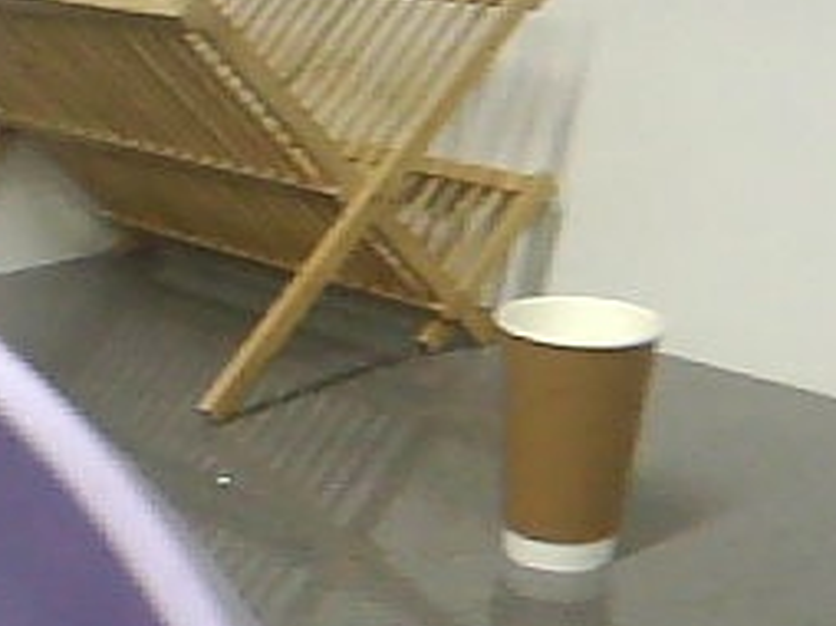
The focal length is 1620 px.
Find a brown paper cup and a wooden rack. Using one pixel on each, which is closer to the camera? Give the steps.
Brown paper cup: pixel (577, 350), depth ≈ 80.5 cm
Wooden rack: pixel (248, 103), depth ≈ 104.5 cm
Comparison: 80.5 < 104.5
Closer to the camera: brown paper cup
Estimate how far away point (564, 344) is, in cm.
80.4
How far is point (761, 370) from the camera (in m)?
1.21
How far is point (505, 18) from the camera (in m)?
1.15
